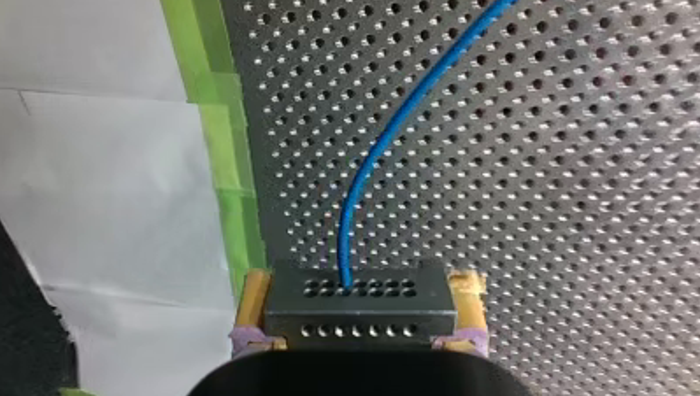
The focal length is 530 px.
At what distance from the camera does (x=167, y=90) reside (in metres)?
0.46

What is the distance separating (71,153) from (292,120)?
0.794ft

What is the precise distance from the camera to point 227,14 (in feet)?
1.36

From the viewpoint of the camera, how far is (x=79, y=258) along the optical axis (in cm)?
61.3

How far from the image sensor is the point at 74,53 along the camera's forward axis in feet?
1.53

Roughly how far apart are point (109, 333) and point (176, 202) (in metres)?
0.25

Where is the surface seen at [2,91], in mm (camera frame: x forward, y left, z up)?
(511, 331, 101)

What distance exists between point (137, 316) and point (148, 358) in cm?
6.4

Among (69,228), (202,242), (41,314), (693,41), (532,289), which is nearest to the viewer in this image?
(693,41)

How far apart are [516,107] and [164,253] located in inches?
15.15

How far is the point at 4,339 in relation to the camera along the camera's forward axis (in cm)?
63.2

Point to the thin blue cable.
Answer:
[376, 153]

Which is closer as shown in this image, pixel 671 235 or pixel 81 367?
pixel 671 235

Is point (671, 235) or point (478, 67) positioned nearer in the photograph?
point (478, 67)

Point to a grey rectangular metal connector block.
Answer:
[357,325]

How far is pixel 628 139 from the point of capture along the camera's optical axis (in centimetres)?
38.9

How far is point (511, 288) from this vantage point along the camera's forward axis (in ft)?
1.56

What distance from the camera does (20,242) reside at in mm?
627

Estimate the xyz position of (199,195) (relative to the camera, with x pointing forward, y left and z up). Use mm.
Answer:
(508, 145, 2)
